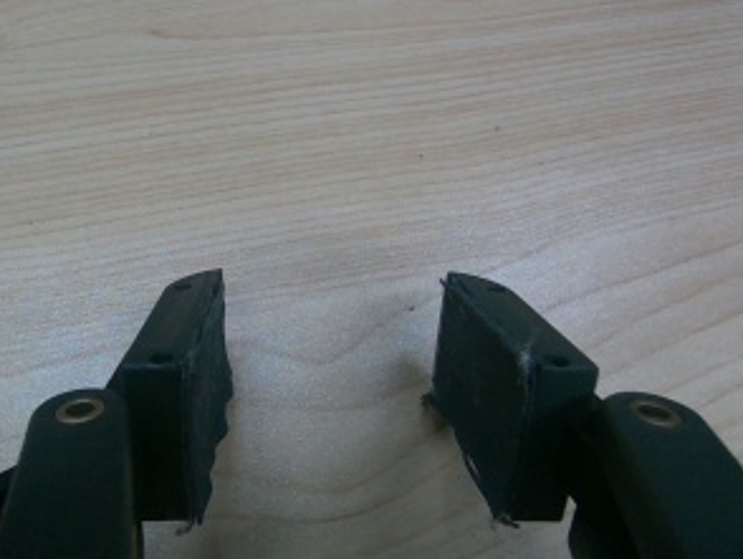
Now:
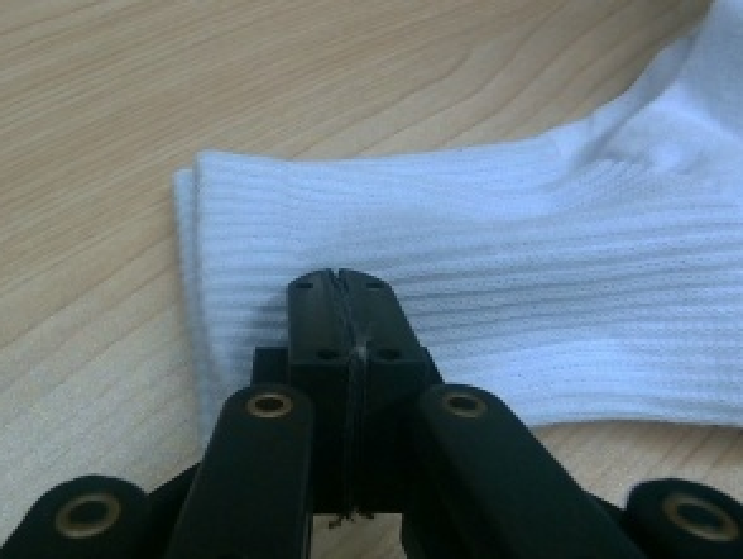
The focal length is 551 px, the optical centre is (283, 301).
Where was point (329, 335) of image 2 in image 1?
on the gripper
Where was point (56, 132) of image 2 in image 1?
[649, 94]
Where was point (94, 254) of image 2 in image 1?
[712, 219]
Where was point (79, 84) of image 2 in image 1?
[664, 55]
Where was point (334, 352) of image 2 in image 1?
on the gripper
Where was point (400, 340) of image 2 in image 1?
on the gripper
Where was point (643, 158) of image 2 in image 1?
out of view
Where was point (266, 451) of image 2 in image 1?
on the gripper
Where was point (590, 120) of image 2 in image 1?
out of view
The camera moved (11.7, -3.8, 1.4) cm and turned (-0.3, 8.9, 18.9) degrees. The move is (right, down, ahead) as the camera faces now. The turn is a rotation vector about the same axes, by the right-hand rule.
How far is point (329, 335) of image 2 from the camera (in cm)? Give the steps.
Same point in image 1: it moves with the camera, so can't triangulate
Estimated depth ≈ 8.4 cm
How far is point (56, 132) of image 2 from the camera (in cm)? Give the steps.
Same point in image 1: (649, 94)
Lens distortion: small
Corrected for the turn = (649, 94) rotated by (0.3, -8.9, -18.9) degrees = (460, 20)
Parallax in x = 460 - 56 = 404 px
Pixels from centre = 460 - 283 = 177 px
Depth = (focal length × move right - pixels from centre × move ahead) / parallax = (551 × 11.7 - 177 × 1.4) / 404 = (6446.7 - 247.8) / 404 = 6198.9 / 404 = 15.3 cm
